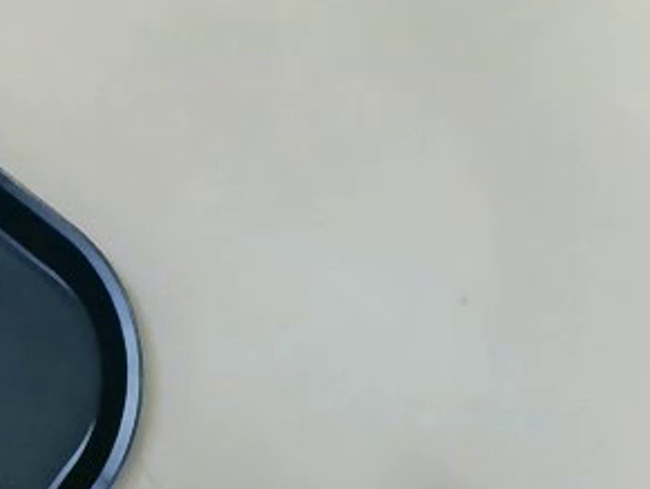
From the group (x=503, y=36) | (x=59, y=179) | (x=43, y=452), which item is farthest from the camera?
(x=503, y=36)

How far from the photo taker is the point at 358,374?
252 millimetres

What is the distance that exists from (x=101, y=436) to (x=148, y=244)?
0.063 metres

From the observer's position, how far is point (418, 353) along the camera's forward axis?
0.838ft

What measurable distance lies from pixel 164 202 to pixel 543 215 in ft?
0.419

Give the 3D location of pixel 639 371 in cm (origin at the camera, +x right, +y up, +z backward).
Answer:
(10.8, -4.2, -26.1)

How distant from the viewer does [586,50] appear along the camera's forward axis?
29.2 cm

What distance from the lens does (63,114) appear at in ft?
0.872

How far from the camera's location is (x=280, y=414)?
0.247m

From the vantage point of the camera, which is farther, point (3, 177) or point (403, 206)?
point (403, 206)

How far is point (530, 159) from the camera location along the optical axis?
0.909 feet

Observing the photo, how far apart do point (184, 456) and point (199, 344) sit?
0.035m

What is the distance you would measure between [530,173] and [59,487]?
0.188 meters

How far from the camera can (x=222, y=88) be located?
0.273 meters

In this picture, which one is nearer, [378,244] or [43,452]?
[43,452]

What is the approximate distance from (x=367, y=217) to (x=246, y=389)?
0.068 m

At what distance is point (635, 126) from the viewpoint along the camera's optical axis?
285 mm

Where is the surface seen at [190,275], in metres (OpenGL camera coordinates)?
(-0.043, -0.010, -0.255)

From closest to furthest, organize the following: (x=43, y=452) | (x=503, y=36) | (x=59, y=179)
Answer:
1. (x=43, y=452)
2. (x=59, y=179)
3. (x=503, y=36)

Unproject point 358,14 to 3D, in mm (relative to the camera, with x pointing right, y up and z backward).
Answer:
(12, 83, -286)

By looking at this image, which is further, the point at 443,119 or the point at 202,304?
the point at 443,119

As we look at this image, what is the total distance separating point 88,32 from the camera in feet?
0.901

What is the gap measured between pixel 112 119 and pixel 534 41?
0.155 m
